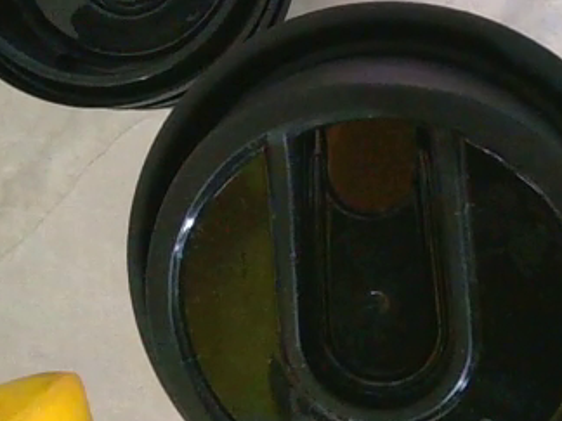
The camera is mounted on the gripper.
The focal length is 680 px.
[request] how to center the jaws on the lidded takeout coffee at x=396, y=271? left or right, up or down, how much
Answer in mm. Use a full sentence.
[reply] The gripper is lined up with the lidded takeout coffee at x=396, y=271 once it moves 2 mm to the right and 13 mm up.
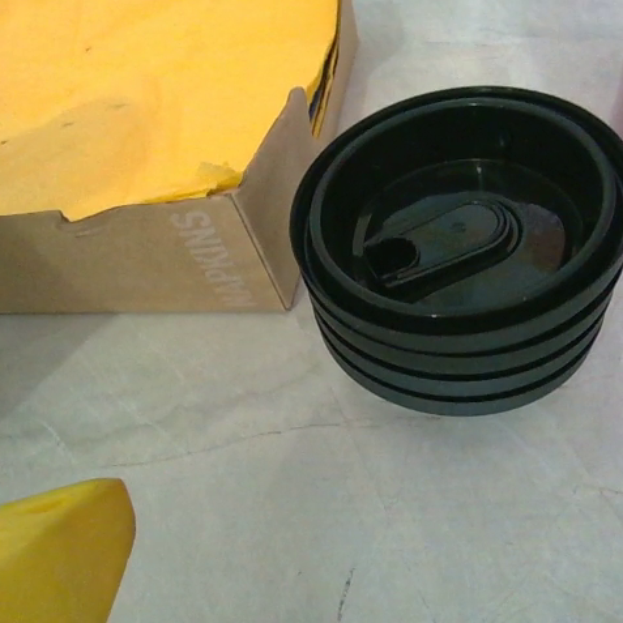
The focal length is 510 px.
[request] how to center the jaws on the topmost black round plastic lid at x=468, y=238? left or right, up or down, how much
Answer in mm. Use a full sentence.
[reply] The gripper is lined up with the topmost black round plastic lid at x=468, y=238 once it moves 24 mm to the right and 26 mm up.
